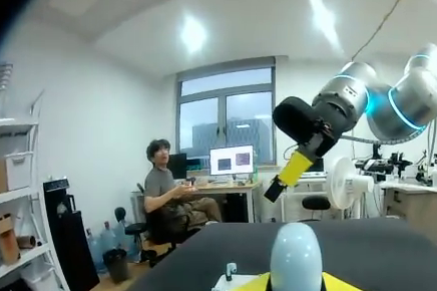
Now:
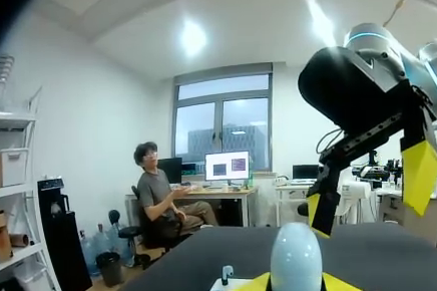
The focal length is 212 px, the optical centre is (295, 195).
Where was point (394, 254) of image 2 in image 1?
[393, 250]
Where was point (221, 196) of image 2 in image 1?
[226, 190]
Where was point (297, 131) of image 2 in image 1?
hidden
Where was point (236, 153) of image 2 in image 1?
[240, 147]
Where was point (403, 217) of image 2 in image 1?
[406, 210]
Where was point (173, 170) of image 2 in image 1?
[178, 165]
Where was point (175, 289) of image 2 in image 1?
[182, 285]
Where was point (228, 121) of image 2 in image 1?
[232, 115]
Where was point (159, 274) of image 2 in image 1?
[163, 273]
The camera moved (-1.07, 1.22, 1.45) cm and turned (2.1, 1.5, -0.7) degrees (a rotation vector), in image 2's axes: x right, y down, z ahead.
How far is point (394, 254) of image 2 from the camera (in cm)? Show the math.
Same point in image 1: (393, 250)
Lens distortion: too large to triangulate
Depth ≈ 42.6 cm
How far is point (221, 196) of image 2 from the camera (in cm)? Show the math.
Same point in image 1: (226, 190)
Lens distortion: small
With the camera's turn undone = (226, 190) rotated by (-2.1, -1.5, 0.7) degrees = (220, 197)
Disparity in x = 220 - 221 = -1 px, too small to triangulate
Depth ≈ 197.3 cm
